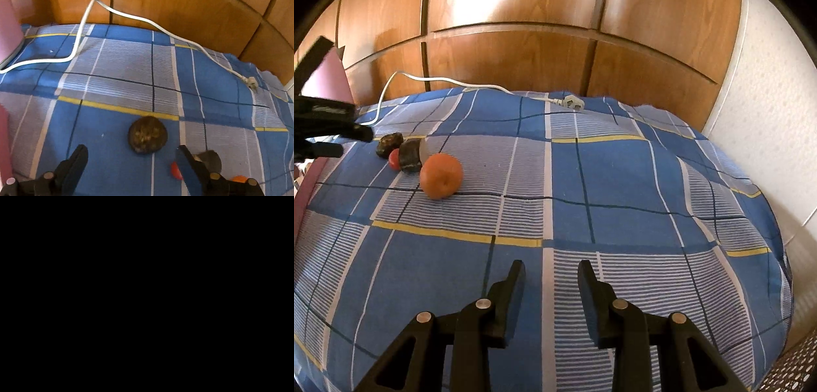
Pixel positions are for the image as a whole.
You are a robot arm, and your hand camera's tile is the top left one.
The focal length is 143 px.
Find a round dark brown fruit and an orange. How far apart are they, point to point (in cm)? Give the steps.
Round dark brown fruit: pixel (147, 137), depth ~ 14.2 cm
Orange: pixel (237, 178), depth ~ 12.2 cm
Difference in the image plane ~ 12.7 cm
Depth difference = 14.2 - 12.2 = 2.0 cm
Distance = sqrt(difference in the image plane**2 + depth difference**2) = sqrt(12.7**2 + 2.0**2) = 12.9 cm
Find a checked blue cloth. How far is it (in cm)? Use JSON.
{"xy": [109, 178], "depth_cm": 13.3}
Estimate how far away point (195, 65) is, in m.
0.23
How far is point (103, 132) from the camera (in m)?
0.16
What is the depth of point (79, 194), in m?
0.12
